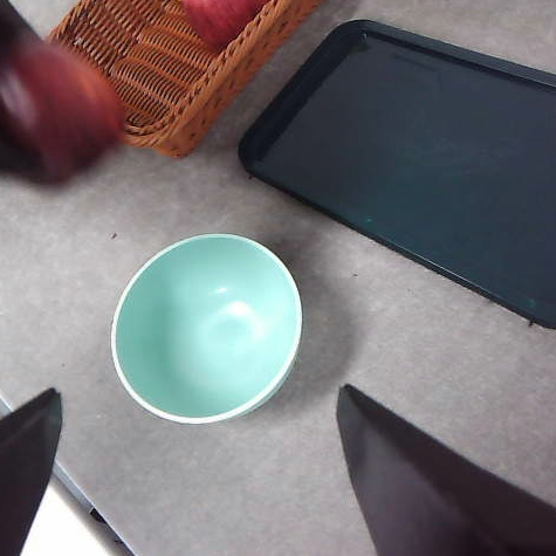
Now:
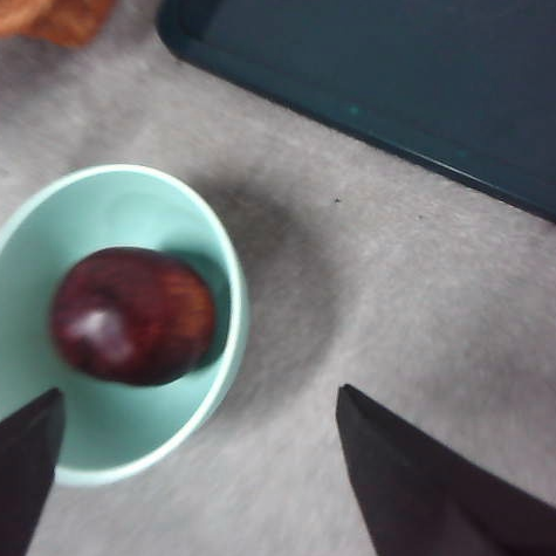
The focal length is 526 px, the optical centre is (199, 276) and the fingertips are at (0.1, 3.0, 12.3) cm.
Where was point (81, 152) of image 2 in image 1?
[176, 227]
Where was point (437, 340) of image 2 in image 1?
[416, 366]
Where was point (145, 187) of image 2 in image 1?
[237, 249]
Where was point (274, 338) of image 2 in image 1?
[308, 359]
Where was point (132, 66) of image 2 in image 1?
[217, 175]
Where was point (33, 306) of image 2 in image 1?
[144, 322]
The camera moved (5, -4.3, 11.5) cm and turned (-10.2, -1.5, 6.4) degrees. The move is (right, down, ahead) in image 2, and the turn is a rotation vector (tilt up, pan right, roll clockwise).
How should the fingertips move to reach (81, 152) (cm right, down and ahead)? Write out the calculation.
Match in image 1: (176, 227)
Lens distortion: small
Corrected for the turn = (176, 227) rotated by (10.2, 1.5, -6.4) degrees = (178, 132)
Parallax in x = 178 - 81 = 97 px
Pixels from centre = 178 - 199 = -21 px
Depth = (focal length * move right - pixels from centre * move ahead) / parallax = (526 * 5 - (-21) * 11.5) / 97 = (2630 - (-241.5)) / 97 = 2871.5 / 97 = 29.6 cm
Right of the camera = (x - centre x) * depth / focal length = (81 - 199) * 29.6 / 526 = -6.6 cm
Down from the camera = (y - centre y) * depth / focal length = (152 - 276) * 29.6 / 526 = -7.0 cm
From the fingertips = (right, down, depth) - fingertips = (-6.6, -7.0, 29.6) - (0.1, 3.0, 12.3) = (-6.7, -10.0, 17.3) cm
If I closed now, would that point be between the fingertips? no
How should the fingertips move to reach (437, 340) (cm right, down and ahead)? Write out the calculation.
Match in image 1: (416, 366)
Lens distortion: small
Corrected for the turn = (416, 366) rotated by (10.2, 1.5, -6.4) degrees = (433, 247)
Parallax in y = 247 - 340 = -93 px
Pixels from centre = 247 - 276 = -29 px
Depth = (focal length * move down - pixels from centre * move ahead) / parallax = (526 * (-4.3) - (-29) * 11.5) / (-93) = (-2261.8 - (-333.5)) / (-93) = -1928.3 / (-93) = 20.7 cm
Right of the camera = (x - centre x) * depth / focal length = (437 - 199) * 20.7 / 526 = 9.4 cm
Down from the camera = (y - centre y) * depth / focal length = (340 - 276) * 20.7 / 526 = 2.5 cm
From the fingertips = (right, down, depth) - fingertips = (9.4, 2.5, 20.7) - (0.1, 3.0, 12.3) = (9.3, -0.5, 8.4) cm
If I closed now, would that point be between the fingertips? no
